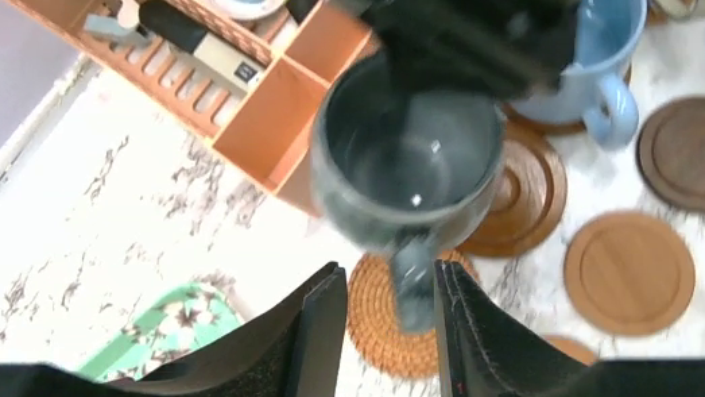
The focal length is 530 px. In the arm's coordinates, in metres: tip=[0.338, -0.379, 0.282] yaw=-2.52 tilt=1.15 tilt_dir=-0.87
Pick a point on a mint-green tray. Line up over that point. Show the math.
Mint-green tray: pixel (192, 315)
Spot straight below the gripper: (425, 297)
Gap right in the image ~ -0.221 m
Gap up in the image ~ 0.009 m (measured in the arm's xy plane; from this camera angle, the point appears below the landing spot)
Image right, in the arm's axes = (cos(yaw), sin(yaw)) = (cos(-2.52), sin(-2.52)) = (-0.813, -0.582)
Image up, in the arm's axes = (-sin(yaw), cos(yaw)) = (0.582, -0.813)
Move = gap right * image right + gap up * image up = -0.221 * (-0.813, -0.582) + 0.009 * (0.582, -0.813) = (0.185, 0.121) m
New position = tip + move = (0.338, -0.379) + (0.185, 0.121) = (0.523, -0.258) m
Length of the move = sqrt(0.185**2 + 0.121**2) = 0.221 m
Already lined up (within 0.02 m)? 0.221 >= 0.02, so no
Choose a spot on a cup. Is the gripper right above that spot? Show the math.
Cup: pixel (405, 165)
Spot straight below the gripper: (425, 297)
Gap right in the image ~ -0.017 m
Gap up in the image ~ 0.075 m
Image right, in the arm's axes = (cos(yaw), sin(yaw)) = (cos(-2.52), sin(-2.52)) = (-0.813, -0.582)
Image up, in the arm's axes = (-sin(yaw), cos(yaw)) = (0.582, -0.813)
Move = gap right * image right + gap up * image up = -0.017 * (-0.813, -0.582) + 0.075 * (0.582, -0.813) = (0.057, -0.051) m
New position = tip + move = (0.338, -0.379) + (0.057, -0.051) = (0.395, -0.430) m
Length of the move = sqrt(0.057**2 + (-0.051)**2) = 0.076 m
Lined up (within 0.02 m)? 0.076 >= 0.02, so no
